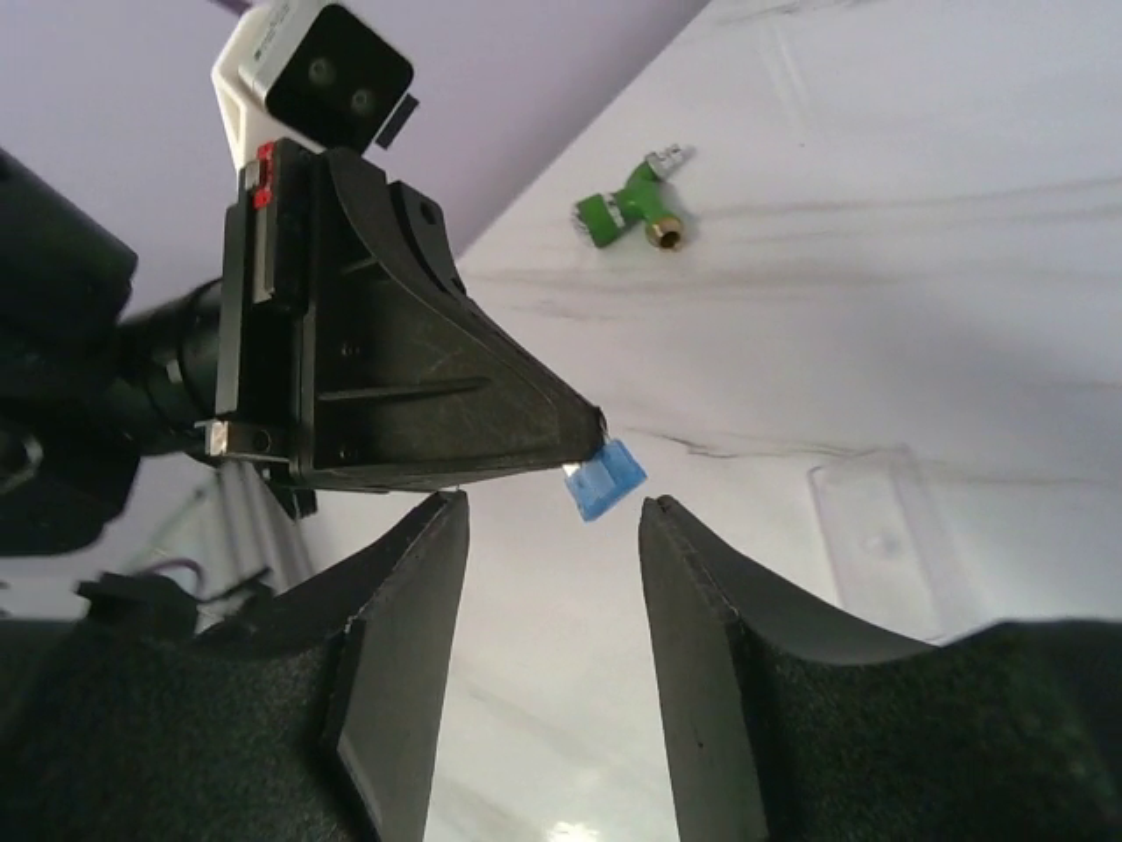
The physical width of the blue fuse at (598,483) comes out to 1 cm.
